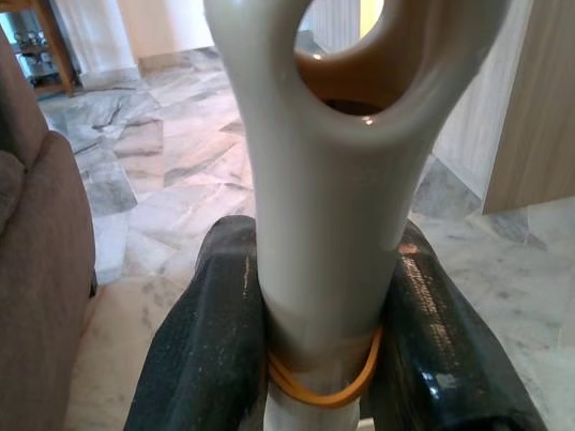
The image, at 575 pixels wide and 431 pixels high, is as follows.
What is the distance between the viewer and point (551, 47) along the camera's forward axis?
0.97 meters

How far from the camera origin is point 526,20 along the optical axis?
930mm

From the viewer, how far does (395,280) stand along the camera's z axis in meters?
0.07

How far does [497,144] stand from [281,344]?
120.6 centimetres

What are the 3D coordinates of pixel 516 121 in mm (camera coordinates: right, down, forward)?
(565, -233, 1079)

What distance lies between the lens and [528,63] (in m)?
0.98

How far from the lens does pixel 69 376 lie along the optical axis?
0.81 meters

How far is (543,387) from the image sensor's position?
84.9 cm

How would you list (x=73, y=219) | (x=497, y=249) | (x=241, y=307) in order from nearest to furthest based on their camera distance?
(x=241, y=307) → (x=73, y=219) → (x=497, y=249)

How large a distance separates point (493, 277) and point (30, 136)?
1078mm

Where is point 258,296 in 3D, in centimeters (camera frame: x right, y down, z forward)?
(-0.4, 1.2, 6.6)

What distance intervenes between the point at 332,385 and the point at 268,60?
5.4 cm

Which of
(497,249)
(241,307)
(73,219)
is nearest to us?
(241,307)

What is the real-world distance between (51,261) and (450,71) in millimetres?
875

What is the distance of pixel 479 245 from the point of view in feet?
3.81

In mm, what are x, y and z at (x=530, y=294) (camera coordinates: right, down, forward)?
(559, 182, 1015)

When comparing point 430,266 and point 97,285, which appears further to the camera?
point 97,285

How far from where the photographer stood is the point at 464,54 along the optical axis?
0.217 feet

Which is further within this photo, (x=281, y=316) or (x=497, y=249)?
(x=497, y=249)

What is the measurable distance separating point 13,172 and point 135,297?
0.45 m

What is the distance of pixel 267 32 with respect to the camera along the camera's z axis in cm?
6.1

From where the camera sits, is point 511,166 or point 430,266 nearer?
point 430,266

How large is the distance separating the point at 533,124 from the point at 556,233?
1.002ft
